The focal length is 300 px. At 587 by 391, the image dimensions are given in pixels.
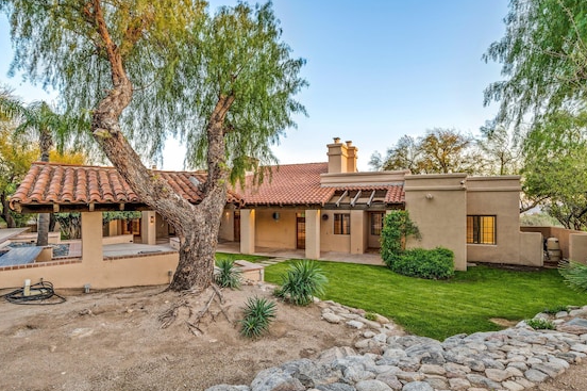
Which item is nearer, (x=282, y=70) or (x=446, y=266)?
(x=282, y=70)

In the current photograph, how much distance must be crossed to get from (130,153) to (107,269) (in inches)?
184

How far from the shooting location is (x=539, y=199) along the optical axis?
2173 centimetres

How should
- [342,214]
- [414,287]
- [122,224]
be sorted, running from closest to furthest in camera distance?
1. [414,287]
2. [342,214]
3. [122,224]

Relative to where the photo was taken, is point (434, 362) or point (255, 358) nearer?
point (434, 362)

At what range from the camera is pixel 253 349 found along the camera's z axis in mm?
5789

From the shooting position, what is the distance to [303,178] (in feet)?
70.1

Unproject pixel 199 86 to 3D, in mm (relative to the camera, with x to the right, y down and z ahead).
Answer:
(-2860, -3275, 9095)

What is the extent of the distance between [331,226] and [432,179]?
277 inches

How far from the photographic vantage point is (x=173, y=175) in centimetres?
1233

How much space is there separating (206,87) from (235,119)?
1.21 metres

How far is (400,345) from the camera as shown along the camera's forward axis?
6.19 m

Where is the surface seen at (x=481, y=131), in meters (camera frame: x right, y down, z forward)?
(15.87, -5.37, 25.93)

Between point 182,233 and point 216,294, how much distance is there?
6.18ft

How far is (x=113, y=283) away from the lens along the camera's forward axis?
32.0 feet

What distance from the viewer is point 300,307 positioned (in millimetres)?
8155

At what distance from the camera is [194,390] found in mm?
4326

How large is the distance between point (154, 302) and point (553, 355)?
8207 millimetres

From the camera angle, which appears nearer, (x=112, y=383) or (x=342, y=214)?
(x=112, y=383)

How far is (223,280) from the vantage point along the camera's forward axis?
29.2 ft

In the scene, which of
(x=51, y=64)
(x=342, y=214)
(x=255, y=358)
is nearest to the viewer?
(x=255, y=358)

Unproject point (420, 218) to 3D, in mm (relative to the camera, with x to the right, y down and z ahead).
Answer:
(6473, 1211, 15398)

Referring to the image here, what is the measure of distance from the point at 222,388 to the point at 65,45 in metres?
9.76
